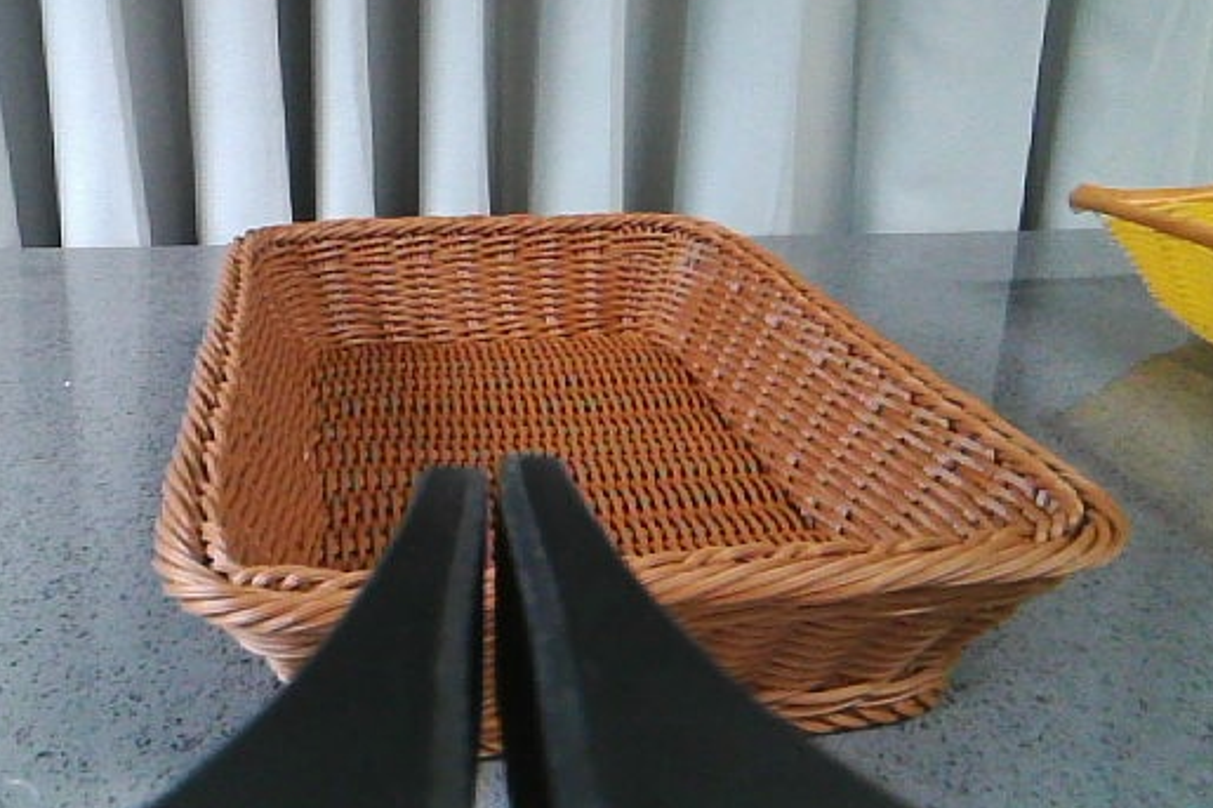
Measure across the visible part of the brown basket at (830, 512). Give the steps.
Actual span: about 25.1 cm
Edges: (186, 418), (1117, 510)
Span in pixels = sqrt((1117 - 186)^2 + (510 - 418)^2) = 936 px
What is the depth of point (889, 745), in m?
0.305
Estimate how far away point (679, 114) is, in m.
0.792
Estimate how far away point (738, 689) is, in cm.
7.3
